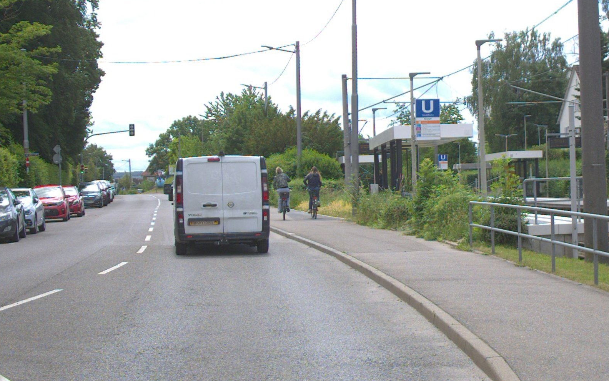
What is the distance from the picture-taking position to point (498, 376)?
9.72m

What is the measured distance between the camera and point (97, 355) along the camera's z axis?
11157mm

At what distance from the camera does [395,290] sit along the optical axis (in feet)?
55.9

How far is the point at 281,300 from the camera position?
624 inches

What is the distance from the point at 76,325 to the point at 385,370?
4.32 metres

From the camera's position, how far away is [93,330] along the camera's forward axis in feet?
43.0

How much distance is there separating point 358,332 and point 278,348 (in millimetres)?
1292

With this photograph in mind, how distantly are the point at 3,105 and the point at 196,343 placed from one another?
98.9ft

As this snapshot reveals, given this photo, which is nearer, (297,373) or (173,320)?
(297,373)

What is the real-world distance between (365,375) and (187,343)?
234 cm

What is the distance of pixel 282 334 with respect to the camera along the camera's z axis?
12462mm

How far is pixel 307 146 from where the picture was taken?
7825 centimetres

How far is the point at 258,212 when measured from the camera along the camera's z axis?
24.9 meters

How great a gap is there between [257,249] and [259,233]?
7.43ft

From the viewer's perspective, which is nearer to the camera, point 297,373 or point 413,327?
point 297,373

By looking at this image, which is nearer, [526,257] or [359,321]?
[359,321]

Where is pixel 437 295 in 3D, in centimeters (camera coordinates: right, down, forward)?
(150, 118, 1487)

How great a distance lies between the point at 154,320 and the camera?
13868mm

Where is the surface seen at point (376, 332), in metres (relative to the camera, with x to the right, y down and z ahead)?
(0.68, 1.34, 12.52)

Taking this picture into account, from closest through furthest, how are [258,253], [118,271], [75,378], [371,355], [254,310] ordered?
[75,378] < [371,355] < [254,310] < [118,271] < [258,253]

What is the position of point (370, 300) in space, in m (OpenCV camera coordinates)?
(0.79, 1.30, 15.68)

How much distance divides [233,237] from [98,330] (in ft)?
38.8

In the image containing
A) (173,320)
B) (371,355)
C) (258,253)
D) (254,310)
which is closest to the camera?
(371,355)
